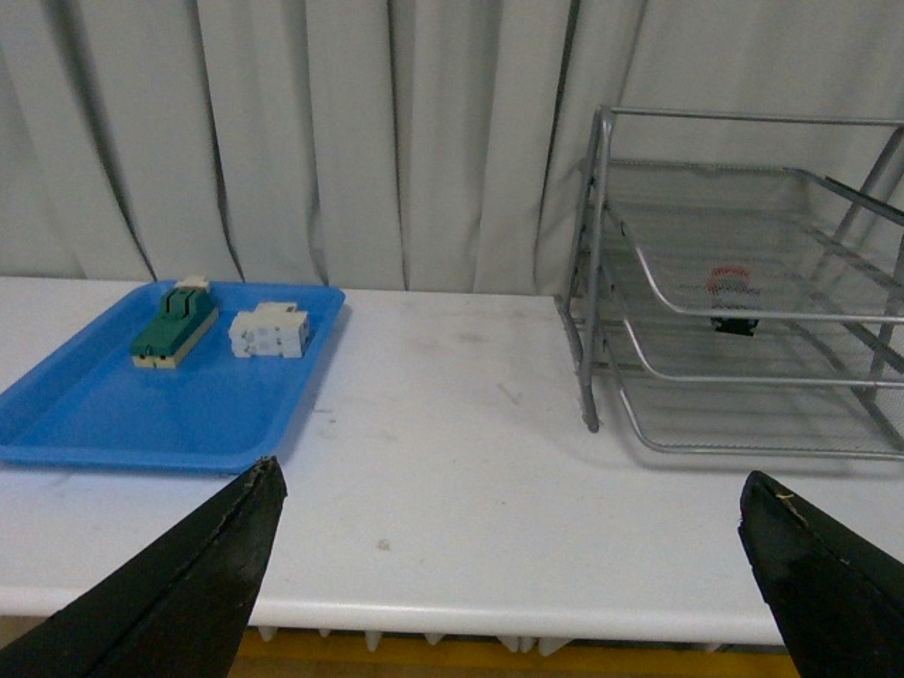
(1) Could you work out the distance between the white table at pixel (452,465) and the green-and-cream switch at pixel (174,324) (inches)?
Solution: Roughly 13.7 in.
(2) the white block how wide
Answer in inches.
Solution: Roughly 3.3 in.
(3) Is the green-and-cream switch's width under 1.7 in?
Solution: No.
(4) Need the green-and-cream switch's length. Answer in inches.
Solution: Roughly 4.6 in.
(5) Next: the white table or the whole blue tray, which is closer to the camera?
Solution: The white table.
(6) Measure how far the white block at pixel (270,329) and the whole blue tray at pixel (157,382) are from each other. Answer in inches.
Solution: Roughly 4.9 in.
